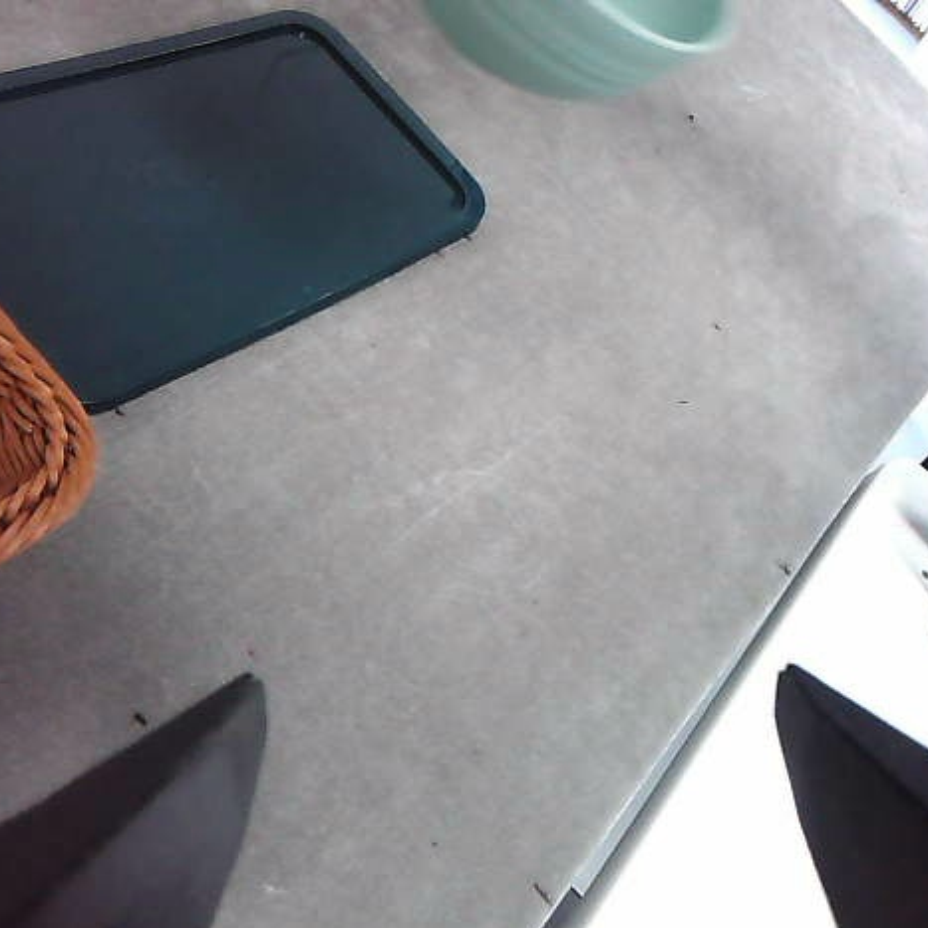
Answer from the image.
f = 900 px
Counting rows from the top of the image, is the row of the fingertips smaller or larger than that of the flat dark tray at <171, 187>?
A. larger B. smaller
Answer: A.
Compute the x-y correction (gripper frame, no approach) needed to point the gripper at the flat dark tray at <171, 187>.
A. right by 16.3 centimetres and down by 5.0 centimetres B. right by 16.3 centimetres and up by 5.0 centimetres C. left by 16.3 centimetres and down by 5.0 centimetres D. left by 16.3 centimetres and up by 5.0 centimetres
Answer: D.
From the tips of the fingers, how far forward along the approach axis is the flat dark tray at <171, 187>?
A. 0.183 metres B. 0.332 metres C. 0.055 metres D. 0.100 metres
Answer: B.
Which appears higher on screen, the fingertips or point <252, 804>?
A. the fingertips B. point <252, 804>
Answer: A.
